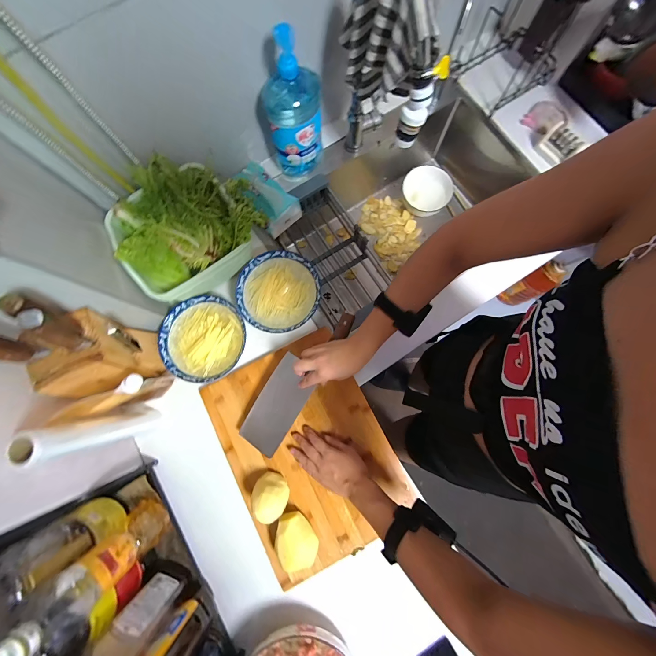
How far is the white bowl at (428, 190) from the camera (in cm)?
84.1
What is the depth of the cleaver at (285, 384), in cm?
53.9
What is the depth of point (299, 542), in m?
0.47
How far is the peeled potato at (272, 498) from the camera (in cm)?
51.0
